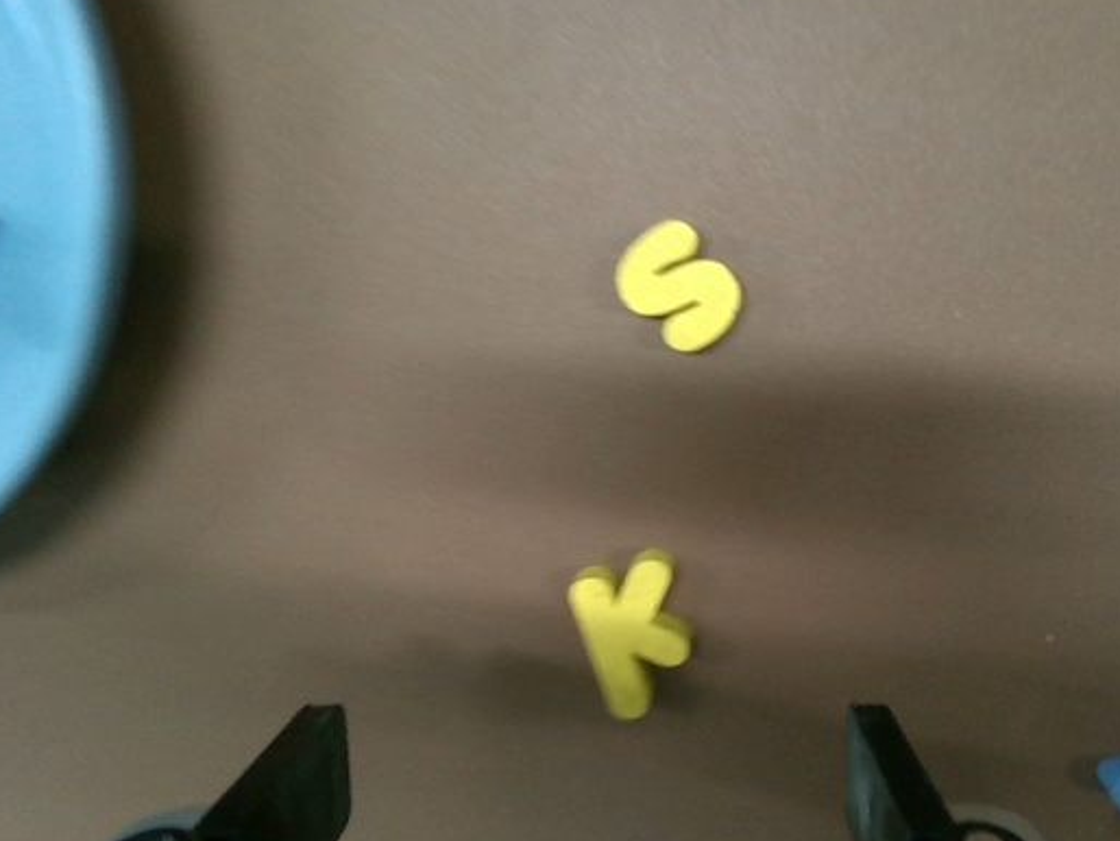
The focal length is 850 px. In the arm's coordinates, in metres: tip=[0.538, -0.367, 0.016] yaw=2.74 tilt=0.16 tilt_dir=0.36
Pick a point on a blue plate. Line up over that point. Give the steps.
Blue plate: pixel (31, 101)
Where the gripper would land: (613, 676)
Offset right in the image ~ -0.115 m
Offset up in the image ~ 0.123 m
Image right, in the arm's axes = (cos(yaw), sin(yaw)) = (cos(2.74), sin(2.74)) = (-0.920, 0.391)
Image up, in the arm's axes = (-sin(yaw), cos(yaw)) = (-0.391, -0.920)
Move = offset right * image right + offset up * image up = -0.115 * (-0.920, 0.391) + 0.123 * (-0.391, -0.920) = (0.058, -0.158) m
New position = tip + move = (0.538, -0.367) + (0.058, -0.158) = (0.596, -0.525) m
Distance to move = sqrt(0.058**2 + (-0.158)**2) = 0.168 m
Lined up before the move (within 0.02 m)? 0.168 >= 0.02, so no
